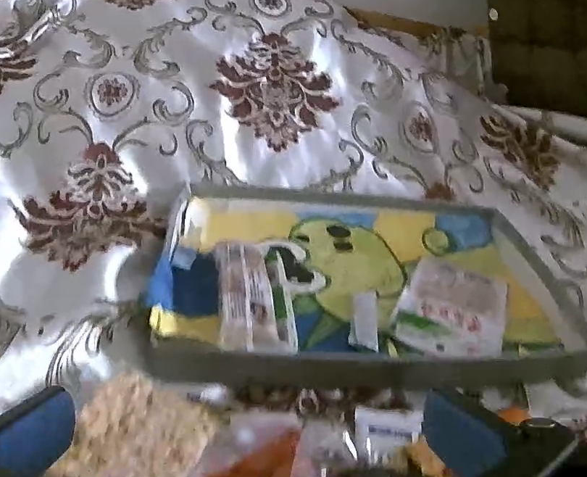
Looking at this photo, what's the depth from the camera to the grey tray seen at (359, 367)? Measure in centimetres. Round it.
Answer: 35 cm
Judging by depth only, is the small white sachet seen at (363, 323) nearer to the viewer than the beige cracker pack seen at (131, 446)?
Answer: no
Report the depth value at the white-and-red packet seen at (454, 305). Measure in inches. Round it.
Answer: 18 in
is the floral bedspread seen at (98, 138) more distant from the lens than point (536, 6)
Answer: no
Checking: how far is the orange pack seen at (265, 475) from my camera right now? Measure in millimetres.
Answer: 277 mm
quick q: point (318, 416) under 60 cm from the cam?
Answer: yes
